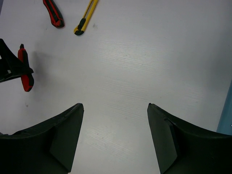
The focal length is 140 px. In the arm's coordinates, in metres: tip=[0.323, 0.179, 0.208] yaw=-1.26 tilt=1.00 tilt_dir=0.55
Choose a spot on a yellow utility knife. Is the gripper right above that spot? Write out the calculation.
Yellow utility knife: pixel (86, 18)
Going straight down, the gripper lands at: (147, 103)
Error right in the image ≈ -0.170 m
Error up in the image ≈ 0.251 m
Image right, in the arm's axes = (cos(yaw), sin(yaw)) = (cos(-1.26), sin(-1.26)) = (0.306, -0.952)
Image up, in the arm's axes = (-sin(yaw), cos(yaw)) = (0.952, 0.306)
Move = error right × image right + error up × image up = -0.170 × (0.306, -0.952) + 0.251 × (0.952, 0.306) = (0.187, 0.239) m
Goal = tip + move = (0.323, 0.179) + (0.187, 0.239) = (0.510, 0.418) m
Length of the move = √(0.187² + 0.239²) = 0.303 m
Lined up (within 0.02 m)? 0.303 ≥ 0.02, so no
